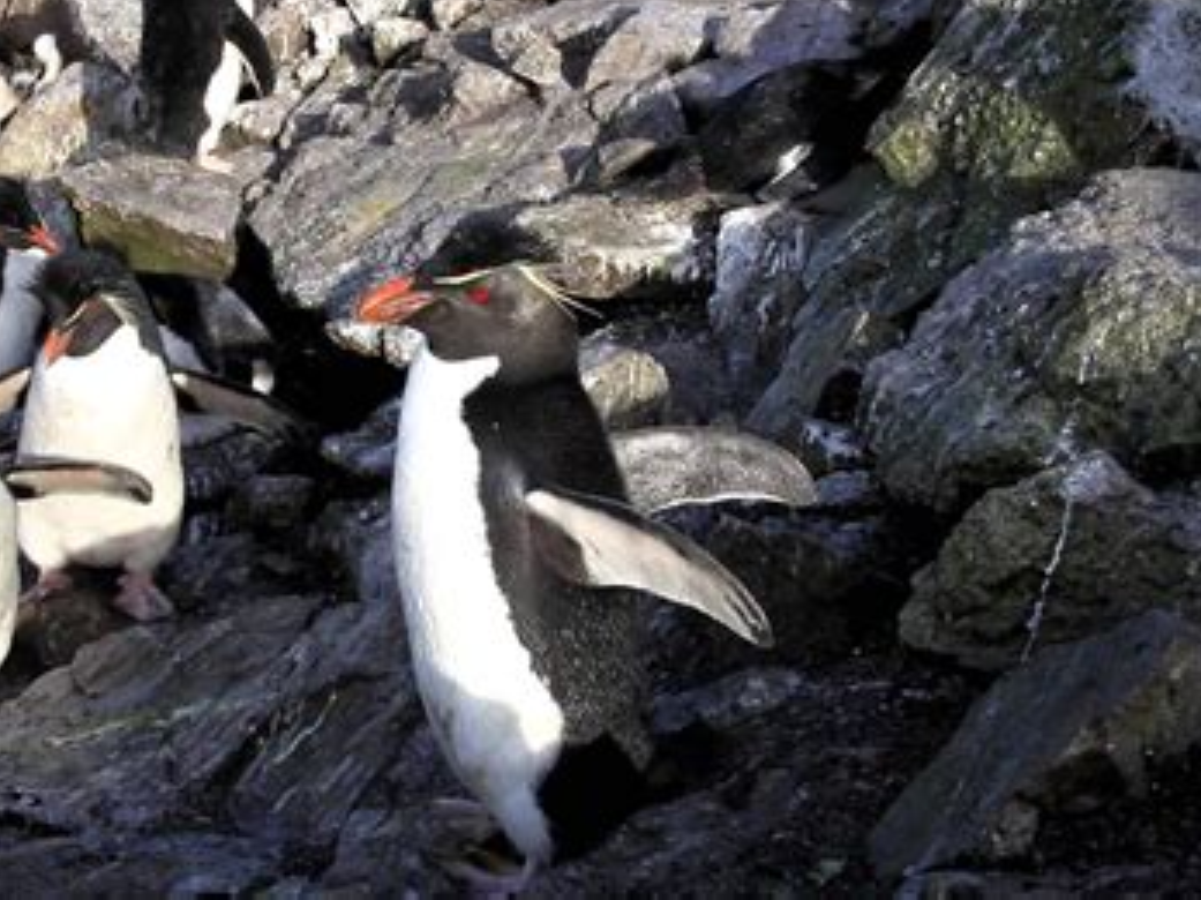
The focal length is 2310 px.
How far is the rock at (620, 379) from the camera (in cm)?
591.4
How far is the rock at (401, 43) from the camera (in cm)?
961.7
